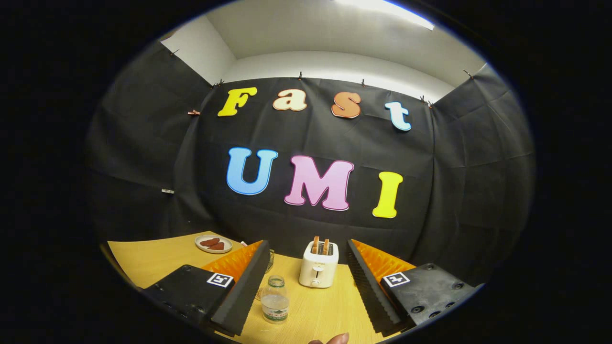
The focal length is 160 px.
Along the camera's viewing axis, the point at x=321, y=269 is 40.7 centimetres out.
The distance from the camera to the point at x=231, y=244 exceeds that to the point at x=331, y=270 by 24.2 centimetres.
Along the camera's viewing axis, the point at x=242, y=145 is 88.8 centimetres out.
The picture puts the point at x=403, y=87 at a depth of 92.9 centimetres.
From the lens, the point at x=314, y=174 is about 81.4 centimetres away.
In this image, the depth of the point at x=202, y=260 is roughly 44.7 centimetres.
